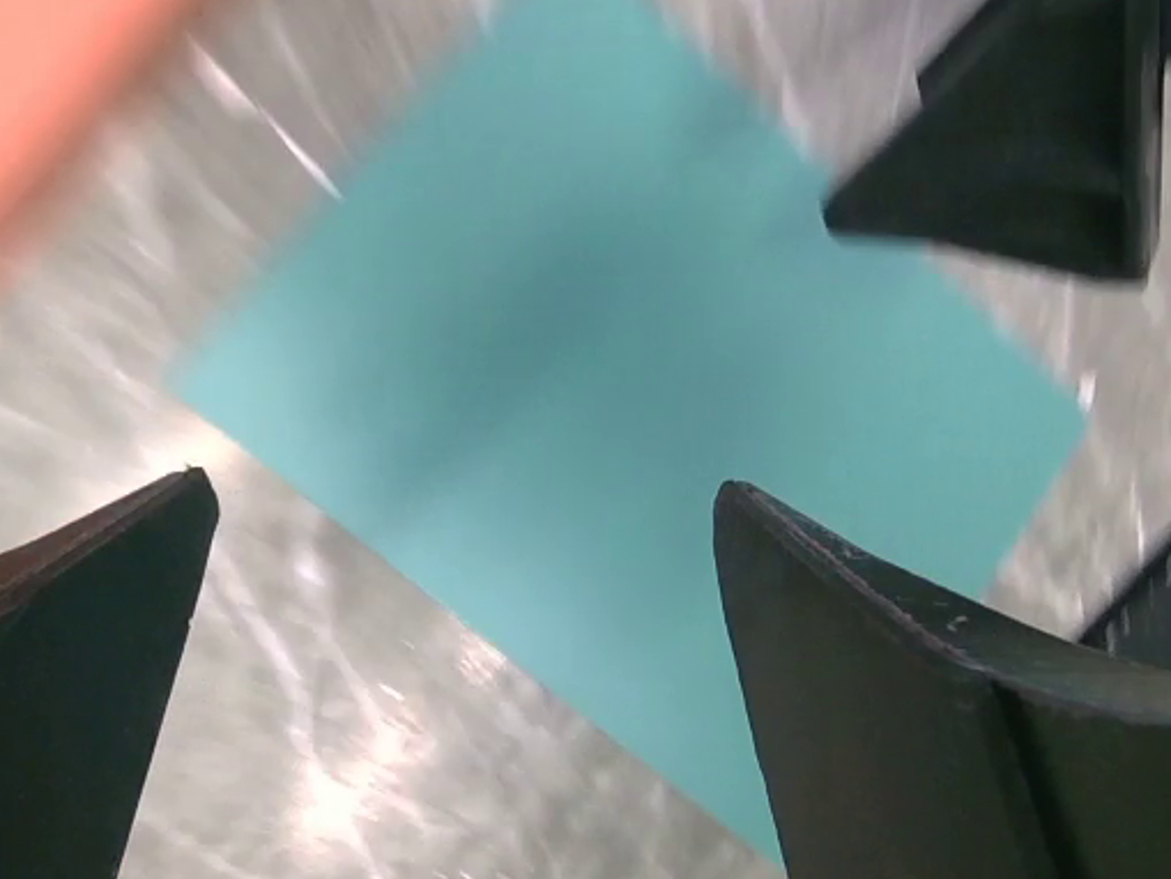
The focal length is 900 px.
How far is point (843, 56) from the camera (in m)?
0.380
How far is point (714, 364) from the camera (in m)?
0.371
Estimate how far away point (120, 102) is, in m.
0.329
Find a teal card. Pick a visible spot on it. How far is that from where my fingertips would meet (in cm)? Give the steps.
Where the fingertips would meet: pixel (457, 497), depth ~ 14.9 cm
Teal card: pixel (576, 309), depth ~ 36.4 cm
Forward = object depth - fingertip depth = 36.4 - 14.9 = 21.5 cm
Right of the fingertips ~ 3.9 cm
Down from the fingertips ~ -5.0 cm
Total distance = sqrt(forward**2 + right**2 + down**2) = sqrt(21.5**2 + 3.9**2 + (-5.0)**2) = 22.4 cm
